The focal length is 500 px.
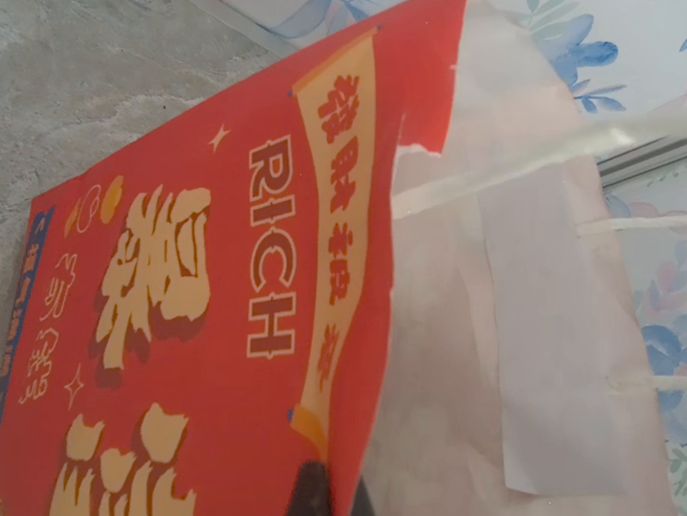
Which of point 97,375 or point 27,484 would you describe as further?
point 27,484

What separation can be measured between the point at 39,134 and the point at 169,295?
237mm

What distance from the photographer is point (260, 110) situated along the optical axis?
138 millimetres

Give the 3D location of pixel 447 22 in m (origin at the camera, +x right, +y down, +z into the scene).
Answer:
(0.025, -0.052, 0.114)

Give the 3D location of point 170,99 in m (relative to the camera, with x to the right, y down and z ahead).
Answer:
(-0.137, -0.117, 0.383)

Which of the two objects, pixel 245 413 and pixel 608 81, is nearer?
pixel 245 413

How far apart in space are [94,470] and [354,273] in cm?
11.0

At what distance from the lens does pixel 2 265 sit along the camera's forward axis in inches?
11.11

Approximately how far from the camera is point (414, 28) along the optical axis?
118mm

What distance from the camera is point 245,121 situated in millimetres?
141

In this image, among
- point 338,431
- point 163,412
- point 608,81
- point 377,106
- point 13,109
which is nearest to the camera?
point 338,431

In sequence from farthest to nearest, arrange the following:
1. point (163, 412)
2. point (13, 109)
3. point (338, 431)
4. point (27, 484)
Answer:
point (13, 109)
point (27, 484)
point (163, 412)
point (338, 431)

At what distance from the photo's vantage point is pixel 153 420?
133 millimetres

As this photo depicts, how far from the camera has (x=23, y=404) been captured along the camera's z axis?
0.697 ft

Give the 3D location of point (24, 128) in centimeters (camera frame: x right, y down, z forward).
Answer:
(-20.1, -7.6, 30.5)

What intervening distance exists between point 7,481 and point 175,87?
0.275m

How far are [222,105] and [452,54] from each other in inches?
3.13

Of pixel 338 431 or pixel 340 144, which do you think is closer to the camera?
pixel 338 431

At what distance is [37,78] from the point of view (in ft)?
1.037

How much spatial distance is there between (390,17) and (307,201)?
0.054m

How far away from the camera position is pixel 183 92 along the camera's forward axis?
0.393 metres

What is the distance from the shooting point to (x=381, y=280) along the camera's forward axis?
88 mm

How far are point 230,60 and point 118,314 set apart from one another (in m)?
0.329
